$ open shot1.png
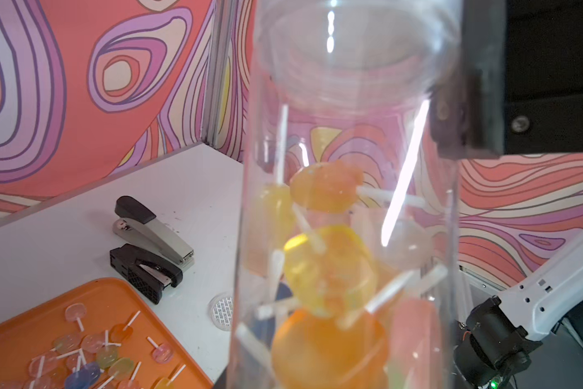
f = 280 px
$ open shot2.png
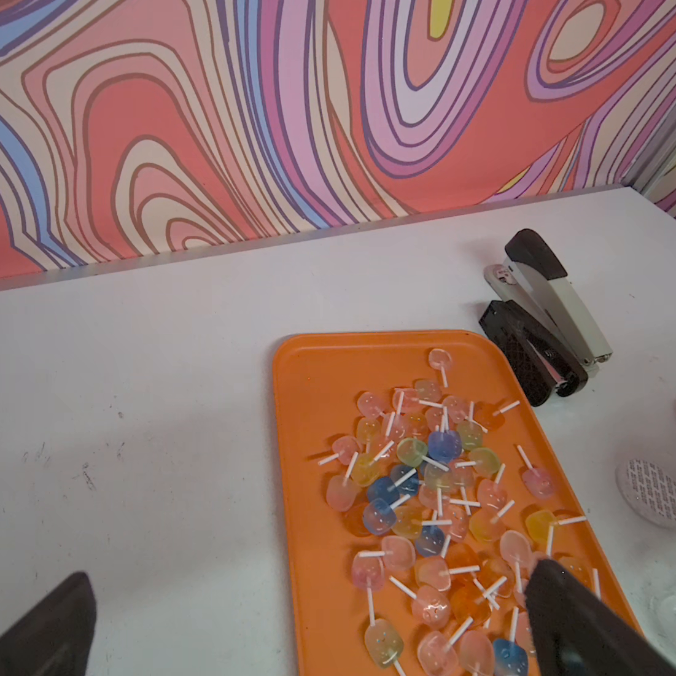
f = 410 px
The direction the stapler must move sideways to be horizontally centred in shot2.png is left.
